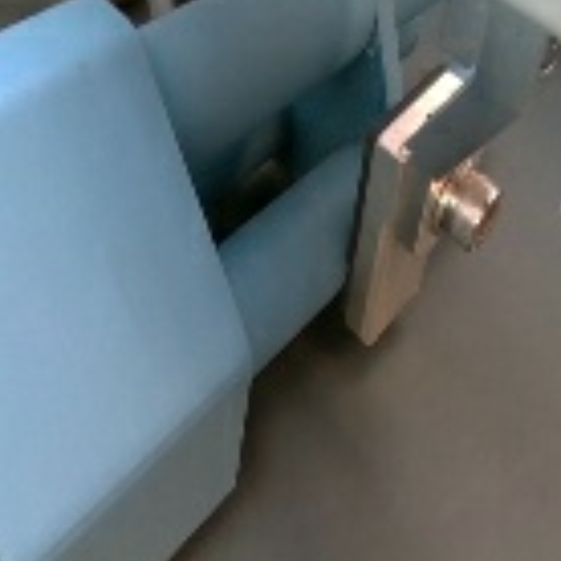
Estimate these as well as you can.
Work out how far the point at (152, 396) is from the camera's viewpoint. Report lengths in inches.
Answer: 3.6in
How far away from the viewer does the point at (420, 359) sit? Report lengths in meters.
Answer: 0.142m
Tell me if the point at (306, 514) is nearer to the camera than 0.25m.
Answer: yes
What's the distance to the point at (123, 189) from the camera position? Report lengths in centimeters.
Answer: 9.2cm
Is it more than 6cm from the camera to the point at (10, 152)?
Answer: yes
